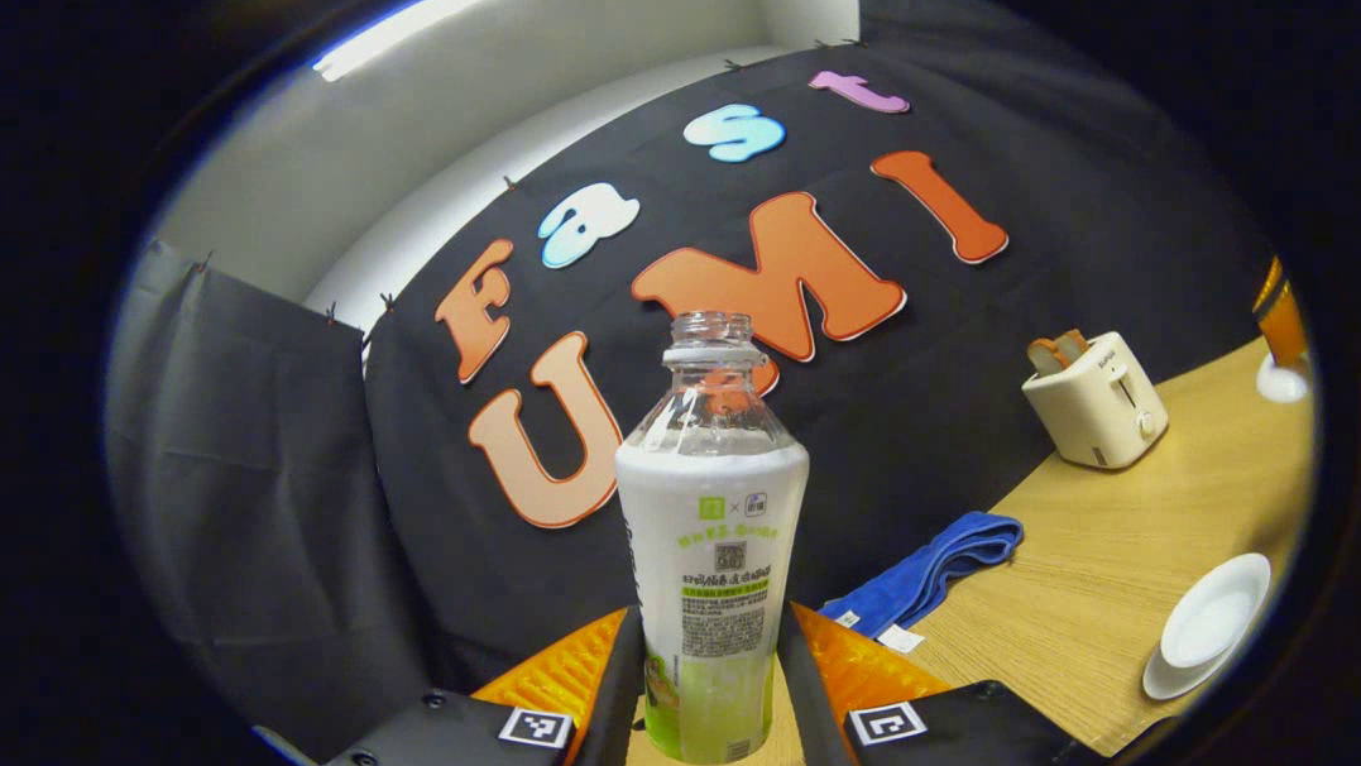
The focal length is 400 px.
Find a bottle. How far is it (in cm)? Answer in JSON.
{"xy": [713, 549], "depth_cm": 9.7}
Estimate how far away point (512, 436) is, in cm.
68.4
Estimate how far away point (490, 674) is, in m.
0.607
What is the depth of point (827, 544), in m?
0.549
